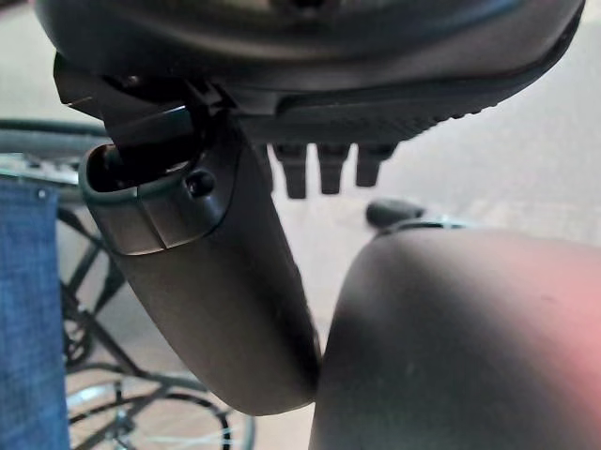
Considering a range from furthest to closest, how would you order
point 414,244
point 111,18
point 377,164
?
point 377,164 > point 414,244 > point 111,18

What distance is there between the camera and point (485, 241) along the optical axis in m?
0.077

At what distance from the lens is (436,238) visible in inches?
3.47

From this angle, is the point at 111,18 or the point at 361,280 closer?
the point at 111,18

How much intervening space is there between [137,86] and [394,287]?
7.7cm

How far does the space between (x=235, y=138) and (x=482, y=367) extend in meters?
0.075

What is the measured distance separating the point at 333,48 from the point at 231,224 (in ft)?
0.131

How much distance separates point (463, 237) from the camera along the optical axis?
81 mm

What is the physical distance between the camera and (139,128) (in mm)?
55

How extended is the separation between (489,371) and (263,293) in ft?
0.181

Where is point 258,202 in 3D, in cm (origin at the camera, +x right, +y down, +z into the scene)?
(-1.0, -0.8, 7.0)

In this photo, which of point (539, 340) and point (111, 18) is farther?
point (539, 340)

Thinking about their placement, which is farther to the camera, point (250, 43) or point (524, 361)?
point (524, 361)

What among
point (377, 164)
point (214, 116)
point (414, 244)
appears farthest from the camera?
point (377, 164)

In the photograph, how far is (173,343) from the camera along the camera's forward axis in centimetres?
7.7

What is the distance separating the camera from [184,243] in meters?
0.061

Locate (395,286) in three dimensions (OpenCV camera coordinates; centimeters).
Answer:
(2.8, 1.5, 8.2)

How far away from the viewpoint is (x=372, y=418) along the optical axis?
0.206 ft

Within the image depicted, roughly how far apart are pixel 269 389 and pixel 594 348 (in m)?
0.084

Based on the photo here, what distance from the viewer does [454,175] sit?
683mm

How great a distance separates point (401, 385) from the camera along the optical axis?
0.063 metres

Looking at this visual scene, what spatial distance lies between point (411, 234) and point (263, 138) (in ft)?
0.200

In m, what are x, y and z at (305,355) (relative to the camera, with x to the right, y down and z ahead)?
(0.002, 0.041, 0.095)
